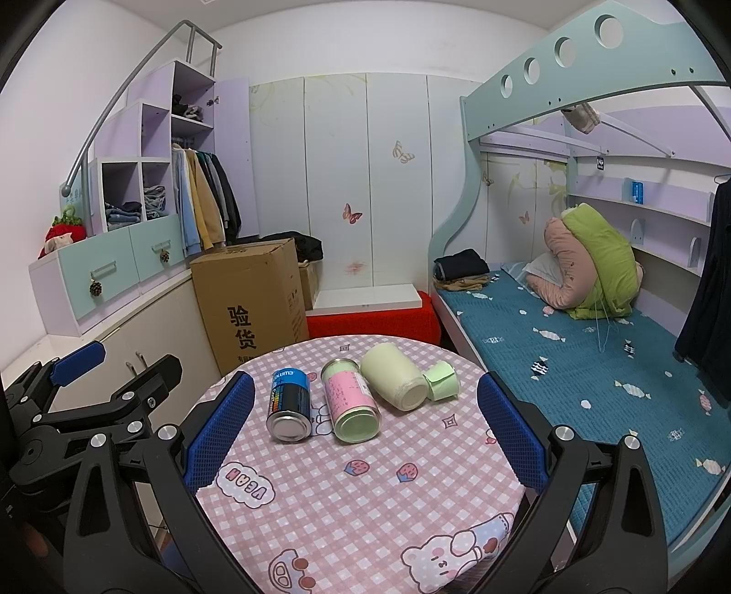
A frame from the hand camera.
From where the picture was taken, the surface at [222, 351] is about 1.25 metres away.
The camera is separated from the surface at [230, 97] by 1.33 metres.
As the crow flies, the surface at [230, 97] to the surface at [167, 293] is 1.33 metres.
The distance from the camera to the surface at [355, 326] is 1.56 metres.
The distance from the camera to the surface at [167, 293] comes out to 0.95 metres.
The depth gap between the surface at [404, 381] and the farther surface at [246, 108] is 1.00 metres.
